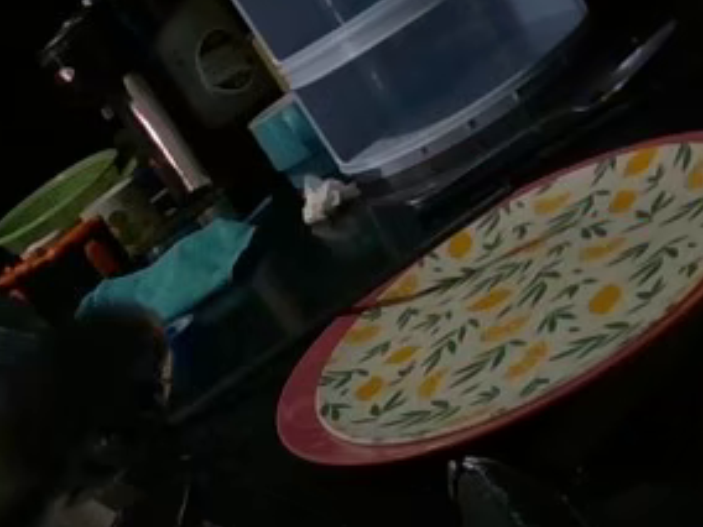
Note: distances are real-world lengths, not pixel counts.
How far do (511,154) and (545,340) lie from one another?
0.273 m

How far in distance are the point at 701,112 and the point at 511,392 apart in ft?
0.754

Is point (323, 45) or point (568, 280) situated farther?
point (323, 45)

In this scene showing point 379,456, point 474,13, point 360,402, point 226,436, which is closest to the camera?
point 379,456

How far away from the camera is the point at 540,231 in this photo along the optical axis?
457 millimetres

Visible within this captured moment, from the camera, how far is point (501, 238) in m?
0.472

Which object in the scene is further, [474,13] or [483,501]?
[474,13]

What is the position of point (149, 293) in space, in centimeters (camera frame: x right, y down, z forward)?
(-17.3, 2.4, 83.3)

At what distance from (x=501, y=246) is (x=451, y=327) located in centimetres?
6.3

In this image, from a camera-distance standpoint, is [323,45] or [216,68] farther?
[216,68]

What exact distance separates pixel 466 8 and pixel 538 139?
0.153m

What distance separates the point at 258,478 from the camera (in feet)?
1.377

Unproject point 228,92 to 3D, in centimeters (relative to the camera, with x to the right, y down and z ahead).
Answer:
(-12.0, -16.6, 96.8)

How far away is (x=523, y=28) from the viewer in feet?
2.368

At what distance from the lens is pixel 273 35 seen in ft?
2.564

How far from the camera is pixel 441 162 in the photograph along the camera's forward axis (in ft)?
2.336

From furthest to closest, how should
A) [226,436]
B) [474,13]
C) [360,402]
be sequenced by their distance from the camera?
[474,13], [226,436], [360,402]

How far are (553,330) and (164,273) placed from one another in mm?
524

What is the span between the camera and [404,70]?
28.90 inches

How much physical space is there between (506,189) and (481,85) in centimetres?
17.0

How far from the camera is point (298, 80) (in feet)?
2.569

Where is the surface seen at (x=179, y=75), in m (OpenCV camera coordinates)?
(-0.166, -0.181, 0.955)

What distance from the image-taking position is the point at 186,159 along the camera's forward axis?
96.6 centimetres
